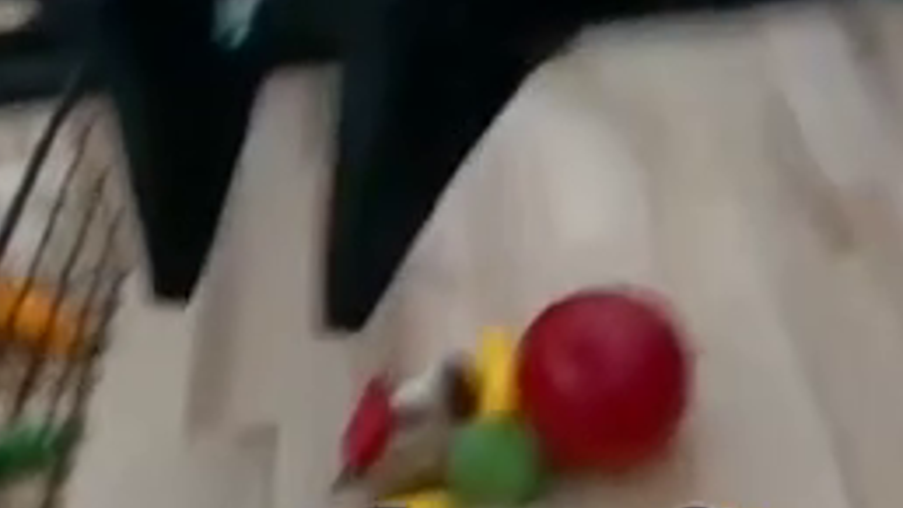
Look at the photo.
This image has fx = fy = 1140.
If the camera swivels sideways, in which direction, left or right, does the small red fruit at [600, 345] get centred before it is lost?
right
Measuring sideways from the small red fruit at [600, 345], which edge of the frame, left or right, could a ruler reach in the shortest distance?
right
